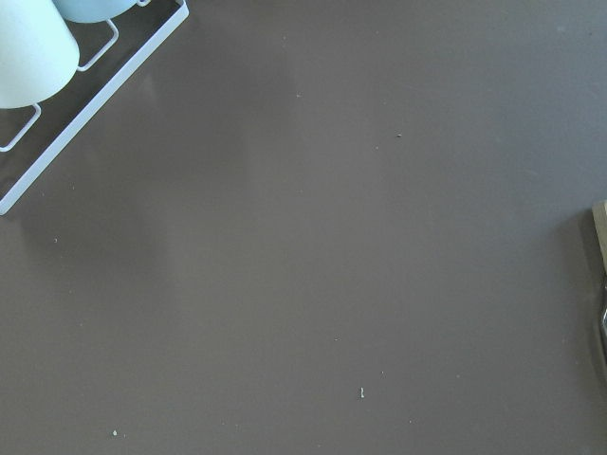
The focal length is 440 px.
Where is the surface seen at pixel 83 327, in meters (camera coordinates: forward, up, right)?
(0.337, -0.074, -0.168)

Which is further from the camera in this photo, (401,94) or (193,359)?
(401,94)

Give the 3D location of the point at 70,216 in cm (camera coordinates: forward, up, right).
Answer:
(34.6, 1.1, -18.3)

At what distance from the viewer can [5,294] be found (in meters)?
0.34

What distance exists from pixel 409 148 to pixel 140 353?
0.27 meters

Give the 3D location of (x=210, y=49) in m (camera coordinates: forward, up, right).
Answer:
(0.368, 0.151, -0.078)

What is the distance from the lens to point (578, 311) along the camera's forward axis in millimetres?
354

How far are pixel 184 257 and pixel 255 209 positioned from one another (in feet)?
0.22

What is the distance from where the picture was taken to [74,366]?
333mm

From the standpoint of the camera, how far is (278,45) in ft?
1.22

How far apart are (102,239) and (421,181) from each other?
259 mm

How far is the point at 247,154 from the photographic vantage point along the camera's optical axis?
358mm

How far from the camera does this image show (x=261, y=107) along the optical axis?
36.4 centimetres

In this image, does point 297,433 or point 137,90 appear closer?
point 297,433

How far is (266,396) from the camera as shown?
33.6 cm

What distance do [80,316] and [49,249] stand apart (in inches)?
2.25

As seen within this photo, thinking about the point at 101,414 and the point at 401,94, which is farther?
the point at 401,94

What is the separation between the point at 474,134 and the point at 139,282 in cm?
29.7

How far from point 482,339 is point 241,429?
0.20m

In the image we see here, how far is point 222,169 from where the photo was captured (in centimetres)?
35.6

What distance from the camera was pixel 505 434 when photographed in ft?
1.12
